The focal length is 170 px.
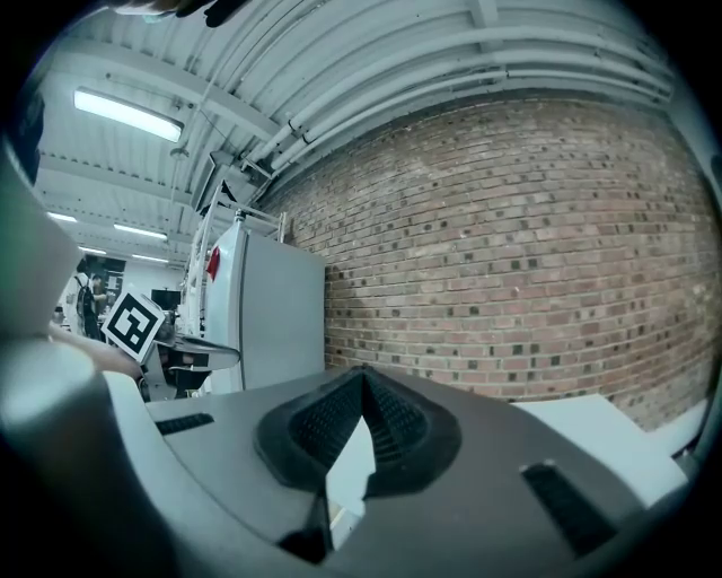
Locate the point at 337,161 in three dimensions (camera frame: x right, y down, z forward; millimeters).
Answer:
(-202, -1018, 1207)

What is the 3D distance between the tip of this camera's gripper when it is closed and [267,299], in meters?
0.720

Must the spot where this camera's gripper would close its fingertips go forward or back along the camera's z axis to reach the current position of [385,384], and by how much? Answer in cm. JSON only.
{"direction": "back", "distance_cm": 2.2}

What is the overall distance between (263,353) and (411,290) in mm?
734

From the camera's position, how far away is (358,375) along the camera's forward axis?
96 millimetres

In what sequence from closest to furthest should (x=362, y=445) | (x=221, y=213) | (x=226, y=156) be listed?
(x=362, y=445) → (x=221, y=213) → (x=226, y=156)

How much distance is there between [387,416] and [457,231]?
0.828 meters

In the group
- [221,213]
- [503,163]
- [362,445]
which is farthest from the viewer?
[221,213]

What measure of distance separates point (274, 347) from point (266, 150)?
1574 mm

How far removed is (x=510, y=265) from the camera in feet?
1.904

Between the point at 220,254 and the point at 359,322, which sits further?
the point at 359,322

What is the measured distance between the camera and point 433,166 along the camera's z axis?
78.8 centimetres

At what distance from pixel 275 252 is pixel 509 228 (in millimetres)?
1064

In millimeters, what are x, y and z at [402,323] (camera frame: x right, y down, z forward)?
(194, 182, 811)

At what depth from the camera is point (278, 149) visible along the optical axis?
1264 mm

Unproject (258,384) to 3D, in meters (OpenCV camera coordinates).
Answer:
(-0.443, 0.419, 0.604)

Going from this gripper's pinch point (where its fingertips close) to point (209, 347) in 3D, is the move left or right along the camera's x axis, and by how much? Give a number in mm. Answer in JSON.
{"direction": "left", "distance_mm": 206}

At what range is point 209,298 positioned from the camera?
72.2cm

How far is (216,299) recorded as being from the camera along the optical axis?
63.5 cm

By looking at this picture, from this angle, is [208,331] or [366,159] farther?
[366,159]

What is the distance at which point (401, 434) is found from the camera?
6.6 cm

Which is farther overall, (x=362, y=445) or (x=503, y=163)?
(x=503, y=163)

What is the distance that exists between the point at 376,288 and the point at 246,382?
0.749 metres

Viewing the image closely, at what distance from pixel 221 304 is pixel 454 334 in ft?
3.263

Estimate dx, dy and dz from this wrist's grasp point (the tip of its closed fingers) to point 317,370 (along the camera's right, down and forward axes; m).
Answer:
(-0.254, 0.436, 0.804)

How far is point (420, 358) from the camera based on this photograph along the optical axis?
745 mm

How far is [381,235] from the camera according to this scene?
3.023 ft
